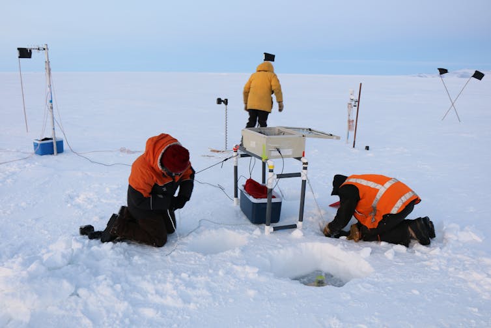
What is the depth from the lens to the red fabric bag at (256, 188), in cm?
397.9
